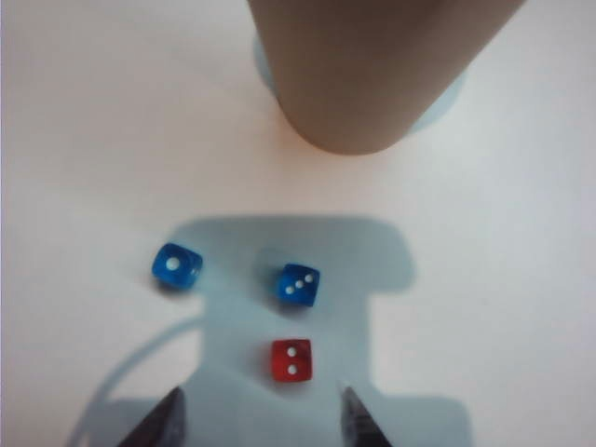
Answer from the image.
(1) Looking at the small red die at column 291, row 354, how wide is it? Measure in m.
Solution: 0.012 meters
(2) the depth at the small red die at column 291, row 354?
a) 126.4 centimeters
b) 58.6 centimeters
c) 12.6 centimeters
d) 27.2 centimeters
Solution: c)
